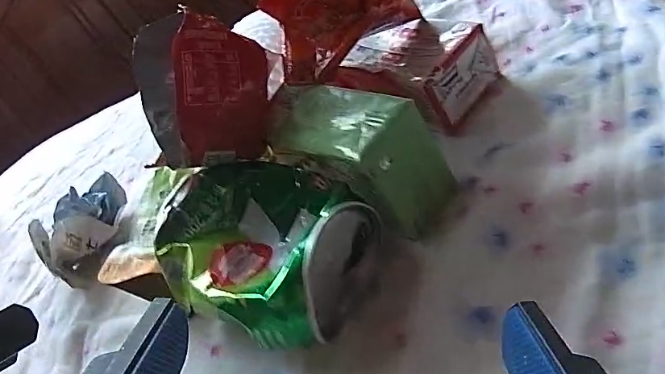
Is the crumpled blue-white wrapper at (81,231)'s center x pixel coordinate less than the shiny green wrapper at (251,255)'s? Yes.
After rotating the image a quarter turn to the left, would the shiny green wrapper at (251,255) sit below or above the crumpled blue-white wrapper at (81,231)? Above.
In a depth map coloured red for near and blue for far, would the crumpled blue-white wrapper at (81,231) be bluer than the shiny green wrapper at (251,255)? Yes.
